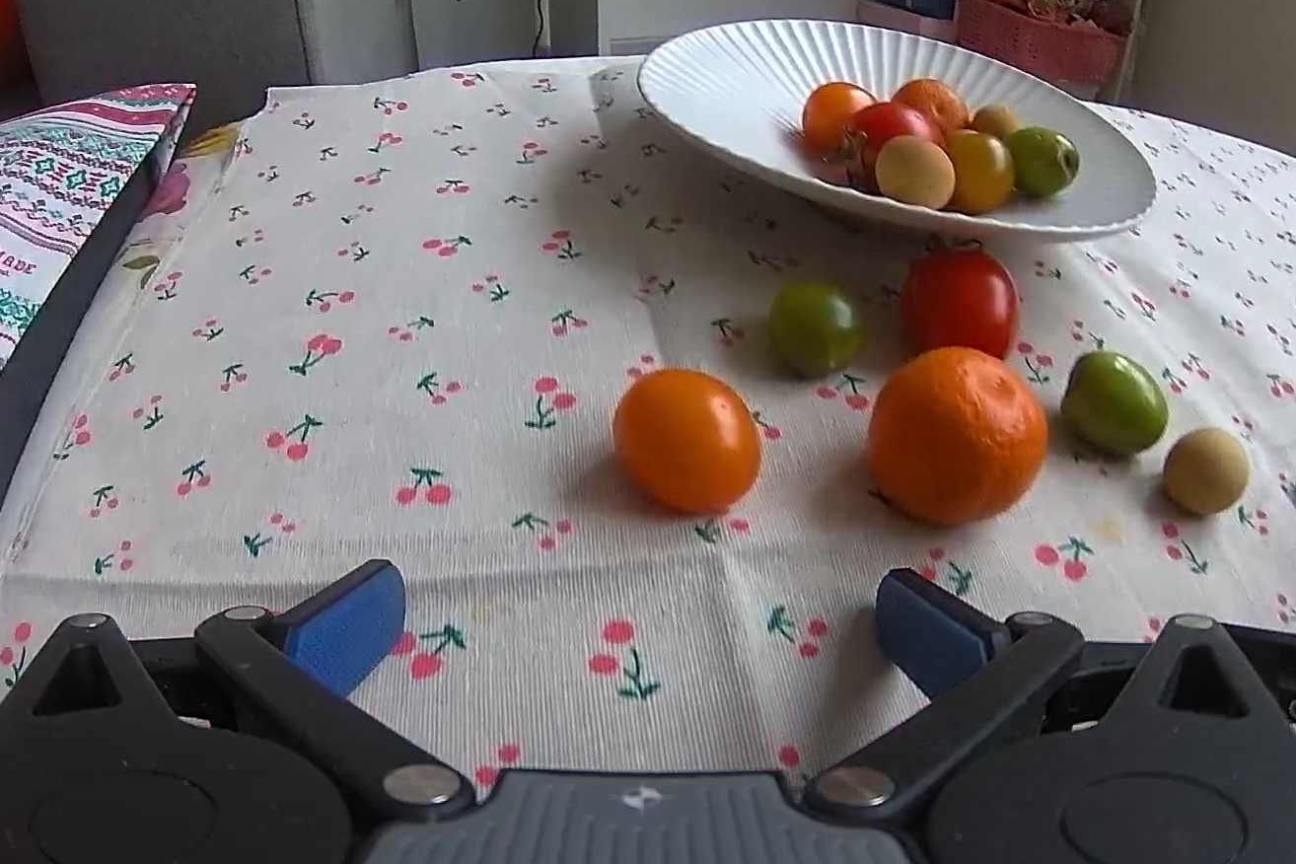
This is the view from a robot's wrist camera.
Measure the straight-line distance from the dark green tomato at (814, 327) to the green fruit at (1114, 403). I need it in cm. Leave out the unit.
8.7
Work out how far the pale yellow fruit at (1205, 471) is from the camera's viewpoint. I need it in cm. Leave out the unit.
15.4
Is the dark green tomato at (814, 327) small enough across to fit a 4.9 centimetres opening?
Yes
Is the red tomato at (960, 302) farther from the camera than the white ribbed plate, or is it the other way around?
white ribbed plate
For a two-finger grasp, how wide is the small orange tomato at (685, 440), in cm? Leave out the unit.
3.5
Between the mandarin and the green fruit at (1114, 403), what's closest to the camera?
mandarin
